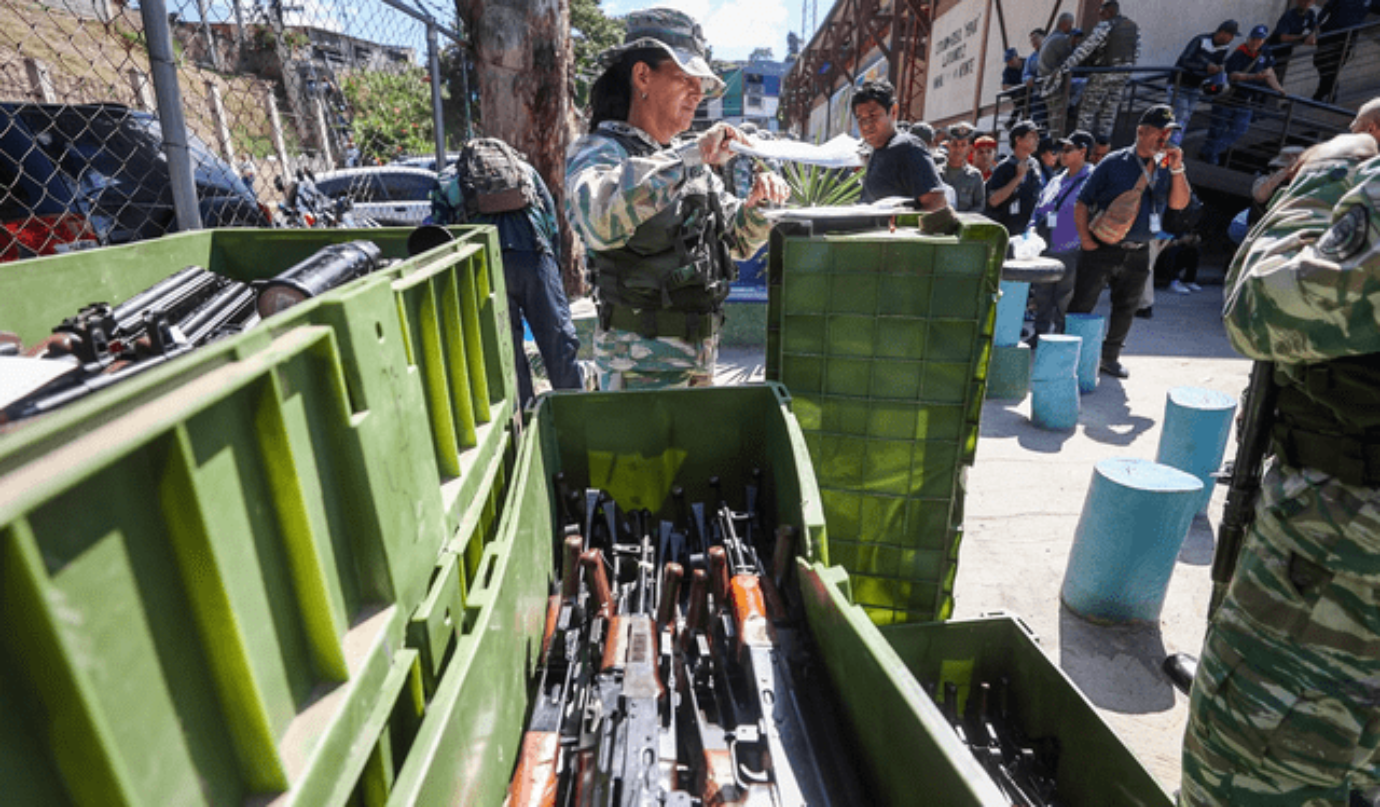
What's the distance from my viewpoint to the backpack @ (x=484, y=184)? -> Around 9.1 ft.
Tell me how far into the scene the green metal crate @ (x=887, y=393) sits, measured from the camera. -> Around 6.0 ft.
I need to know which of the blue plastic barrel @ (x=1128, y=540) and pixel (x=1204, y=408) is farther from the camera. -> Pixel (x=1204, y=408).
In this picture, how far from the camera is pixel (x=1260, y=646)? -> Around 4.5 ft.
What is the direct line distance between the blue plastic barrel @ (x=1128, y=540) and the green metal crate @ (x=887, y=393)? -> Around 2.9 ft.
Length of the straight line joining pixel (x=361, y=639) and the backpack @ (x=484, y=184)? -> Around 6.9 ft.
